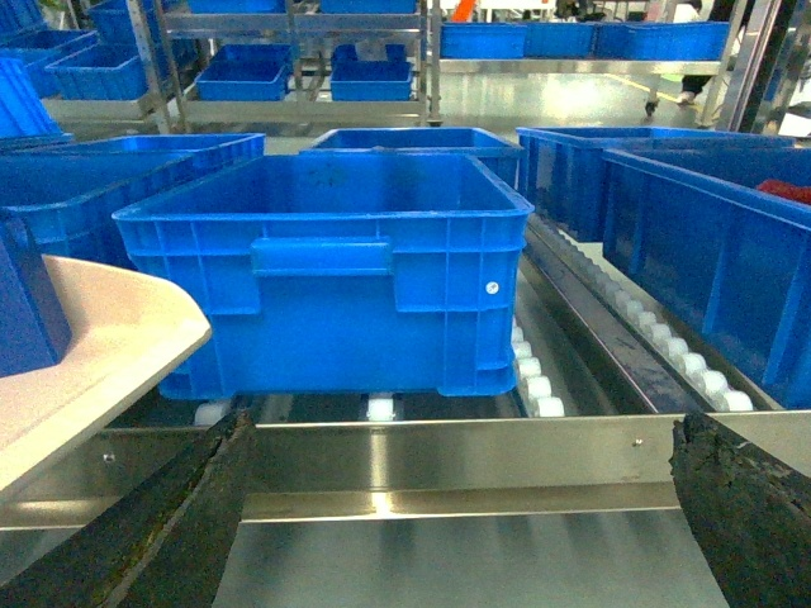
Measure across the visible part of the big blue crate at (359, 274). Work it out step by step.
Physical span ≈ 27.3 cm
Edge pixels: (166, 277), (514, 272)
Span in the image = √((514 - 166)² + (277 - 272)²) = 348 px
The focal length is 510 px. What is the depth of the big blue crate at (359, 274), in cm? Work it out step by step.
Distance from the camera = focal length · physical span / span in the image = 510 · 27.3 / 348 = 40.0 cm
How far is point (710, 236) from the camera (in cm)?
54.4
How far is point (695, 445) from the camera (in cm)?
9.1
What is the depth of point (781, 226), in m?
0.44
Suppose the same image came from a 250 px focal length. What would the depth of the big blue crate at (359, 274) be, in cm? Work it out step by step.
Distance from the camera = focal length · physical span / span in the image = 250 · 27.3 / 348 = 19.6 cm
